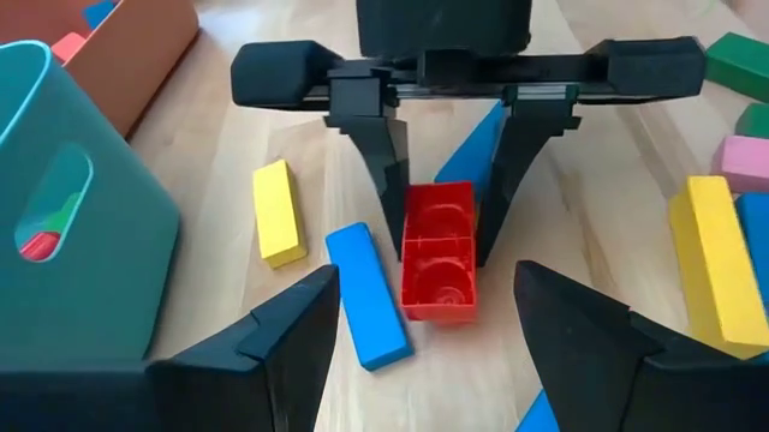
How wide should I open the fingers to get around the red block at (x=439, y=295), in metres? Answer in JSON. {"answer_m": 0.031}
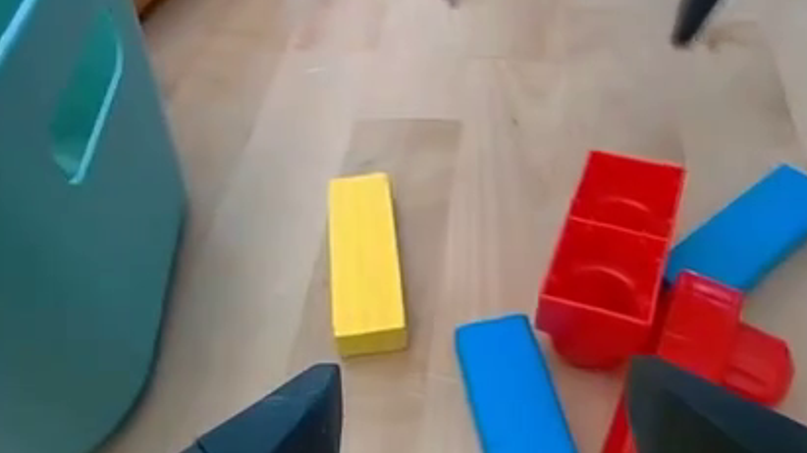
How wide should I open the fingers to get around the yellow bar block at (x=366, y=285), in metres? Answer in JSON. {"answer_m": 0.023}
